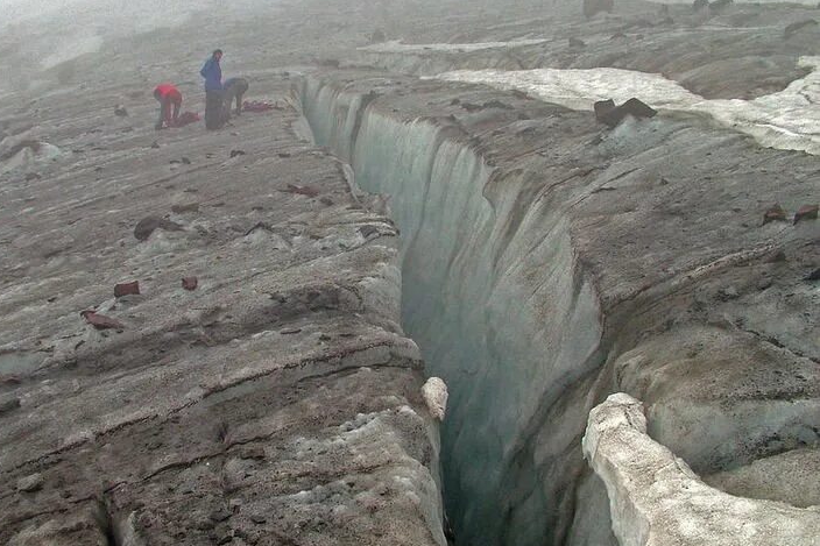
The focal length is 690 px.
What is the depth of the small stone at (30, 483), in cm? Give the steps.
Endpoints: (17, 489), (44, 478)
Physical size ≈ 23.9 cm
Size in pixels = √((44 − 17)² + (489 − 478)²) = 29 px
Depth = focal length × physical size / size in pixels = 690 × 23.9 / 29 = 568.7 cm
